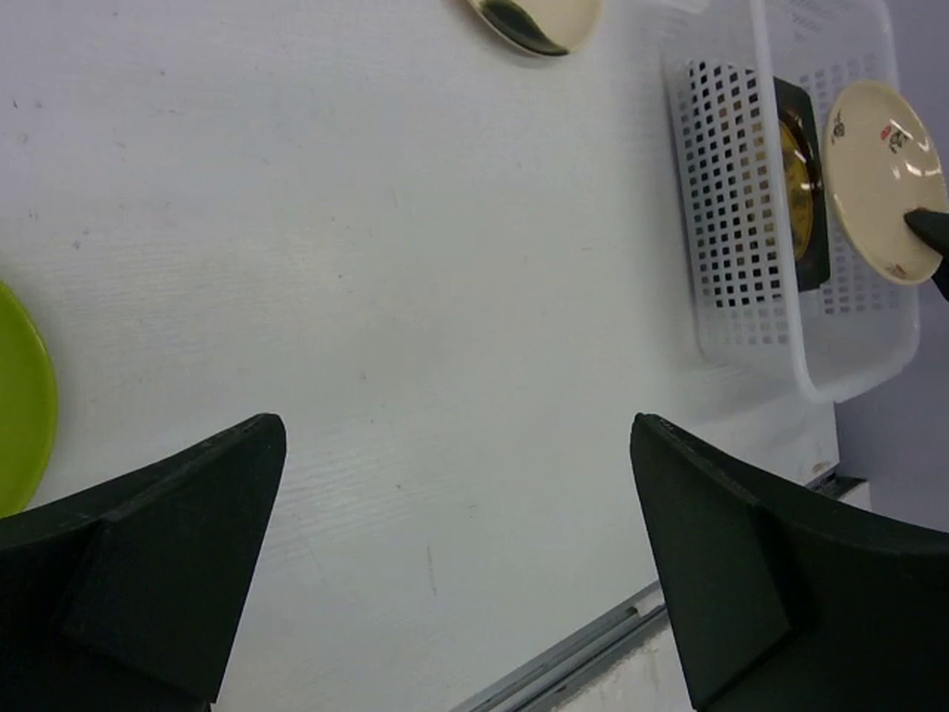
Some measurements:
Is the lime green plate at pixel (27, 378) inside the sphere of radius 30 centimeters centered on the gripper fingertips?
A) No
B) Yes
B)
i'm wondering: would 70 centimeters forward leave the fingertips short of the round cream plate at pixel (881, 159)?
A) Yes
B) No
B)
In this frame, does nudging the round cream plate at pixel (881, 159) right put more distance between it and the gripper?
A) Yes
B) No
A)
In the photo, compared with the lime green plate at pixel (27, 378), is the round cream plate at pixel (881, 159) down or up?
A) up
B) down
A)
